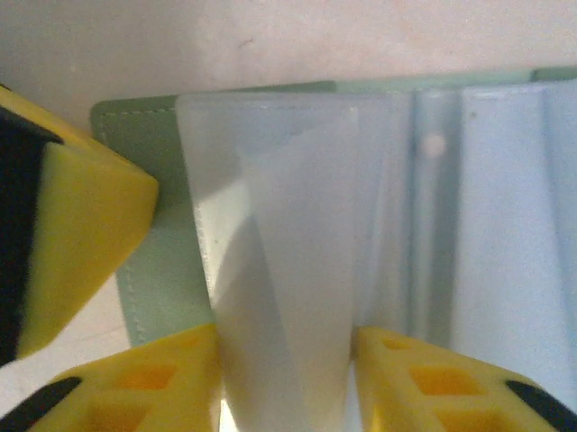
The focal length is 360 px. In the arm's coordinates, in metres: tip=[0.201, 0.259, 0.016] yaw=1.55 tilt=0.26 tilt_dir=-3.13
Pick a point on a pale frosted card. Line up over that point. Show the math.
Pale frosted card: at (288, 225)
Spot straight below the gripper: (291, 342)
Offset right in the image: about -0.001 m
Offset up in the image: about 0.035 m
Image right, in the arm's axes = (cos(yaw), sin(yaw)) = (cos(1.55), sin(1.55)) = (0.021, 1.000)
Image up, in the arm's axes = (-sin(yaw), cos(yaw)) = (-1.000, 0.021)
Move = offset right * image right + offset up * image up = -0.001 * (0.021, 1.000) + 0.035 * (-1.000, 0.021) = (-0.035, 0.000) m
Goal = tip + move = (0.201, 0.259) + (-0.035, 0.000) = (0.166, 0.259) m
Length of the move = sqrt((-0.035)^2 + 0.000^2) = 0.035 m
Already lined up (within 0.02 m)? 0.035 >= 0.02, so no
